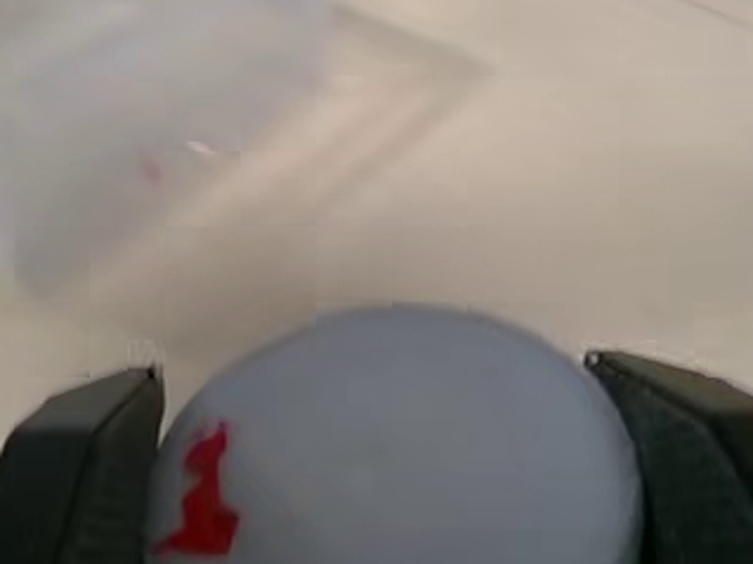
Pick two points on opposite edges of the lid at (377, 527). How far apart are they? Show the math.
Physical size ≈ 4.3 cm
Edge pixels: (147, 527), (640, 527)
Size in the image = 640 − 147 = 493 px
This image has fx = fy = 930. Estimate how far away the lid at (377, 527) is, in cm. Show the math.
Distance = focal length × physical size / size in the image = 930 × 4.3 / 493 = 8.1 cm
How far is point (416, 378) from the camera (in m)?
0.090
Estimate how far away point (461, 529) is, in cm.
7.8
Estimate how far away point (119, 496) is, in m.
0.078
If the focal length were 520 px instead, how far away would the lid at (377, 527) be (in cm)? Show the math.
Distance = focal length × physical size / size in the image = 520 × 4.3 / 493 = 4.5 cm
